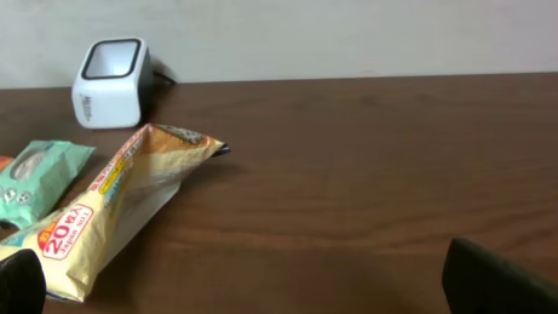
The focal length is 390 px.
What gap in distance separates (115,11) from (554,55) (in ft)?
2.099

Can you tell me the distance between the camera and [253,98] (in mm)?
559

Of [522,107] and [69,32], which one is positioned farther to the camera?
[69,32]

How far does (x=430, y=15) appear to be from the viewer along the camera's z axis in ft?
1.841

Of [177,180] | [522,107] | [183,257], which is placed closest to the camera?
[183,257]

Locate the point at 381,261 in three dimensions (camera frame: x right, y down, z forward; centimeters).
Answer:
(7.7, 7.9, 31.3)

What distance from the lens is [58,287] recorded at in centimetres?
22.1

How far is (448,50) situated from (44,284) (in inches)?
24.04

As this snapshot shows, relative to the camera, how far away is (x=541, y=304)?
0.237ft

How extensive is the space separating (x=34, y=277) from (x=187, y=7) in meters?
0.536

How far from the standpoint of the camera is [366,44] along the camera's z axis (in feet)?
1.916

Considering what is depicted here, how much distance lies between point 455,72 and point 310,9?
0.238 m

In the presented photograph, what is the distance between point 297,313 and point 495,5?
0.504 m

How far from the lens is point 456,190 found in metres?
0.380

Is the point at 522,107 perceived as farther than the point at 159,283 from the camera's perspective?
Yes

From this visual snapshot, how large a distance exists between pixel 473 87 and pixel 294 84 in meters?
0.244

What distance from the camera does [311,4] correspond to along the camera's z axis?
553 mm

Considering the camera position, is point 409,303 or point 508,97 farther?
point 508,97

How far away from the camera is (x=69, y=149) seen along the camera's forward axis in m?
0.392

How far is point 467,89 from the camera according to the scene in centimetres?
55.8

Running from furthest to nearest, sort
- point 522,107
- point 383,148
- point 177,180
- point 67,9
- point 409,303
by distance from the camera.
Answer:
point 67,9, point 522,107, point 383,148, point 177,180, point 409,303

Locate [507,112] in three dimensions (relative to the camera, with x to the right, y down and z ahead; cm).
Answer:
(27.4, -5.5, 50.2)

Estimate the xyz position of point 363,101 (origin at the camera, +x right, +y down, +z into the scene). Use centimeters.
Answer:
(11.2, -7.5, 53.8)
